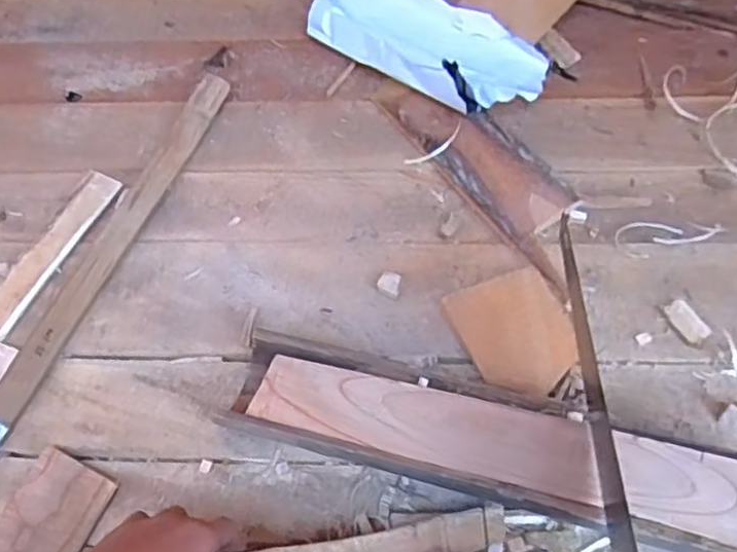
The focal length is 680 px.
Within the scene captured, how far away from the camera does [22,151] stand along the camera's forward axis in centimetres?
72.4

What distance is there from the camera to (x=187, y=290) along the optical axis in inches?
25.53

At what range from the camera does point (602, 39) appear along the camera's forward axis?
785 mm

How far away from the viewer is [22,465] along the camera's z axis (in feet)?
1.85

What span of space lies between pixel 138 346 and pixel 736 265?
55.8cm

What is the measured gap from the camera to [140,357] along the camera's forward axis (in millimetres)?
619

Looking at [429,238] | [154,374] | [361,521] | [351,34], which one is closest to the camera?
[361,521]

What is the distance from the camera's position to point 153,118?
73.5 centimetres

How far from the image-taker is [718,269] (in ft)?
2.14

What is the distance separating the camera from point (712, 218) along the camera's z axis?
68.8 centimetres

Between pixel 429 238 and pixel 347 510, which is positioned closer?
pixel 347 510

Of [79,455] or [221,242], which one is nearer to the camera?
[79,455]

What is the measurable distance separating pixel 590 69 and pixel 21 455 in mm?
691

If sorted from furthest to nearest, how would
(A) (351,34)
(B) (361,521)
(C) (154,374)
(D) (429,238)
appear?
(A) (351,34) > (D) (429,238) > (C) (154,374) > (B) (361,521)

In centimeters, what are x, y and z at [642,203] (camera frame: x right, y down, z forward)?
(26.6, -7.0, 69.1)

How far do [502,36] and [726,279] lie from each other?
0.33 metres

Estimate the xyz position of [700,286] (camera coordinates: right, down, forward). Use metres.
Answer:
(0.300, 0.010, 0.645)

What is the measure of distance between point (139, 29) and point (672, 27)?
607mm

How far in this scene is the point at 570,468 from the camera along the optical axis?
50.9cm

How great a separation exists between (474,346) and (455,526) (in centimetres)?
16.1

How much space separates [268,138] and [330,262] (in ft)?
0.55

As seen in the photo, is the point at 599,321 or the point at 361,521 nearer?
the point at 361,521

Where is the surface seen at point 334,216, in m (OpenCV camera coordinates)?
(-0.036, -0.060, 0.692)
